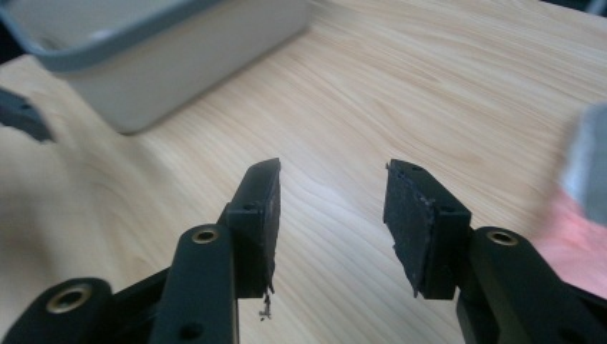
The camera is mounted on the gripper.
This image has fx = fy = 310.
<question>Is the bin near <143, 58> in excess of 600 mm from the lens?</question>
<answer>No</answer>
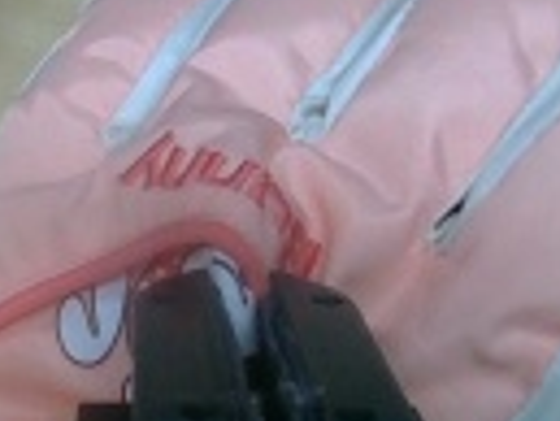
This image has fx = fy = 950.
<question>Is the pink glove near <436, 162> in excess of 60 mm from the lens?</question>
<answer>Yes</answer>
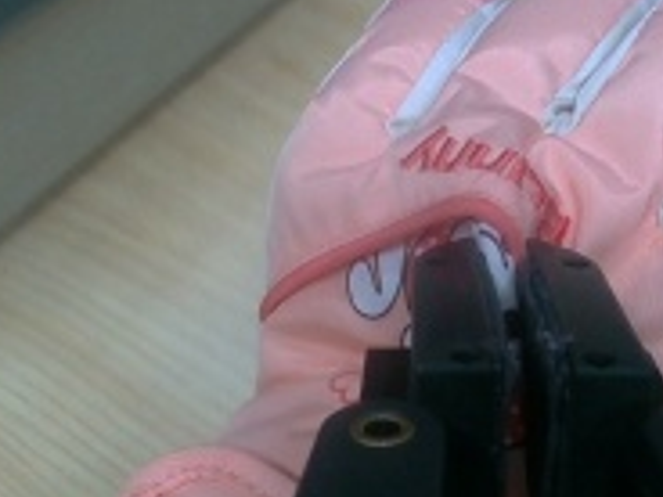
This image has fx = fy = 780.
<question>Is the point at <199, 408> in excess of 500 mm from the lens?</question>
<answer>No</answer>
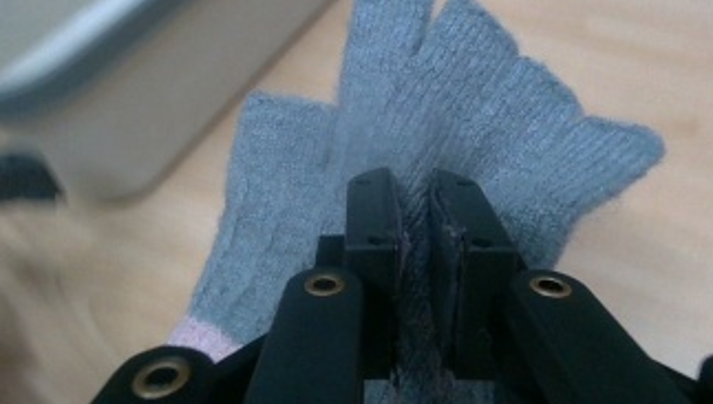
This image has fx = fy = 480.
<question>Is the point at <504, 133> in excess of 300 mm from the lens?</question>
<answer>No</answer>
